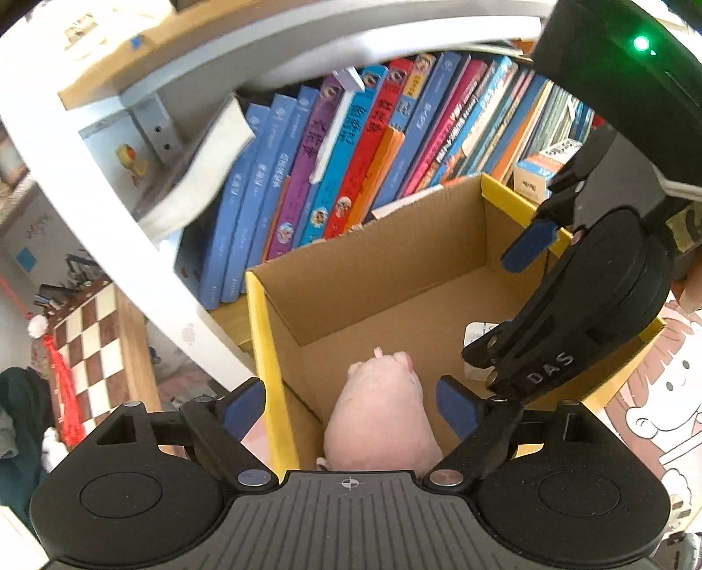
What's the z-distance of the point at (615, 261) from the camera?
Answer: 7.5 cm
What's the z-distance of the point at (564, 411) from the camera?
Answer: 7.9 cm
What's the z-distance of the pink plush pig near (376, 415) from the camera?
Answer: 20.2 cm
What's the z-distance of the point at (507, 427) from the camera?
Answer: 7.6 cm
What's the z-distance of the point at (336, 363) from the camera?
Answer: 33.2 cm
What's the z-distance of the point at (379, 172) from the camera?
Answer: 31.3 cm
